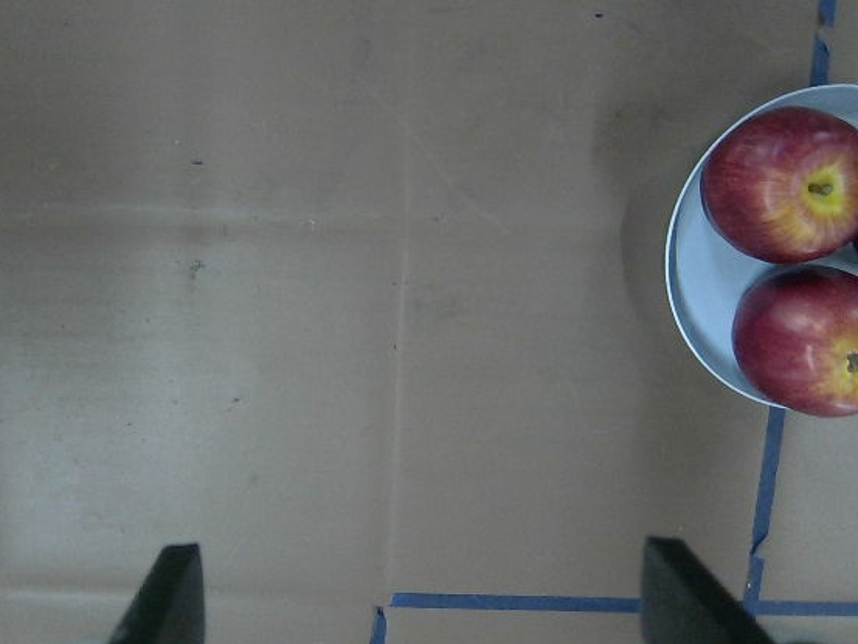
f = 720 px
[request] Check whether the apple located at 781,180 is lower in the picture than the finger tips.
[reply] No
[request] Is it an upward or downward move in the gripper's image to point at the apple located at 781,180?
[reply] Up
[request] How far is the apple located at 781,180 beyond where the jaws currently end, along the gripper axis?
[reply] ~195 mm
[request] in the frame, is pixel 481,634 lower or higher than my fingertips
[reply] Lower
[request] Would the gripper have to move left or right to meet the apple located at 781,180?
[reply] Right
